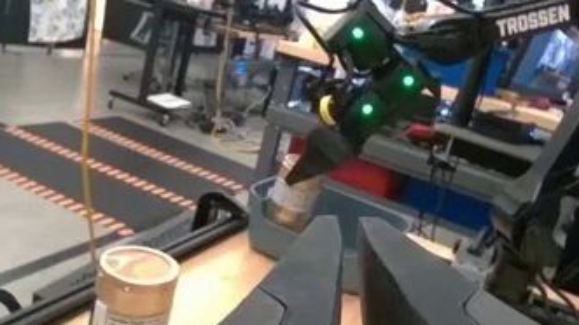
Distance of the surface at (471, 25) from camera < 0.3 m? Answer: no
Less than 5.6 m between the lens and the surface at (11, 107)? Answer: yes
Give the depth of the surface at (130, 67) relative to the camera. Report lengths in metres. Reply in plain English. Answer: Around 5.52 m.
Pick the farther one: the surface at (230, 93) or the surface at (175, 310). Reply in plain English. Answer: Farther: the surface at (230, 93)
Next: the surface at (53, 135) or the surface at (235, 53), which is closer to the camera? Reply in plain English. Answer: The surface at (53, 135) is nearer the lens.
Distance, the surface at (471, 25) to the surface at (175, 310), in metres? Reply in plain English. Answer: Roughly 0.45 m in a straight line.
